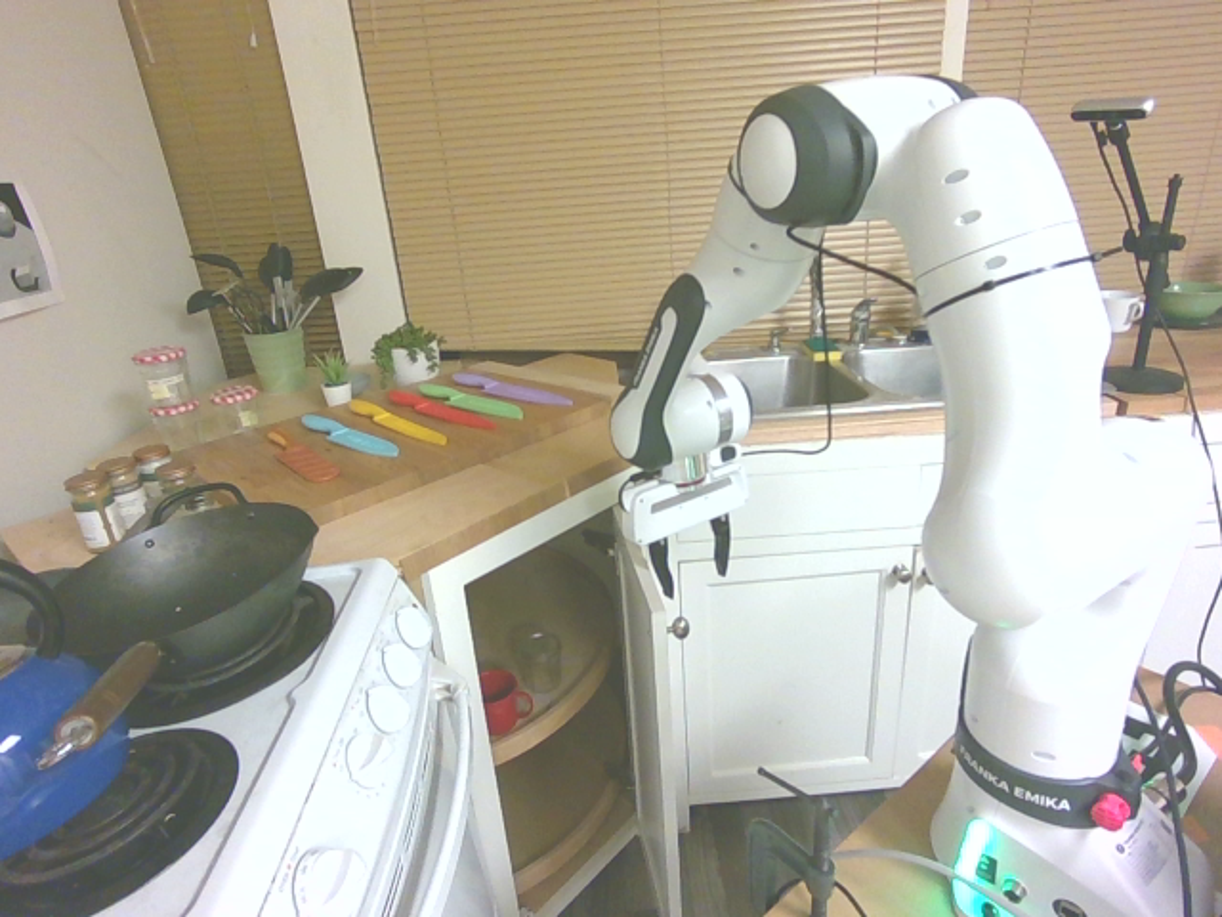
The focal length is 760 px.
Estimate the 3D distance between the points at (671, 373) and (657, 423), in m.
0.07
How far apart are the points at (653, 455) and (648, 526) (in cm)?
17.4
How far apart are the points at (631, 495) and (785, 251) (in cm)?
40.8
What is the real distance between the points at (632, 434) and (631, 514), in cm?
16.8
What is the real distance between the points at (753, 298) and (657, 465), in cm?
23.4
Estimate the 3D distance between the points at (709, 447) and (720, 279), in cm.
23.6
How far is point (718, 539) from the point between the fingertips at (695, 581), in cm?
7.0
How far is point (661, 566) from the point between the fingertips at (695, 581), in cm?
7.3
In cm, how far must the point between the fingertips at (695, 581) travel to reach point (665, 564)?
7.4
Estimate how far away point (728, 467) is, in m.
1.06
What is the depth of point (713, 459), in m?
1.03
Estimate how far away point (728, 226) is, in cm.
71.8
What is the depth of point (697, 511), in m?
1.06
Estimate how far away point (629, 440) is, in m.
0.88
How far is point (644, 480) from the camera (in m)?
1.02
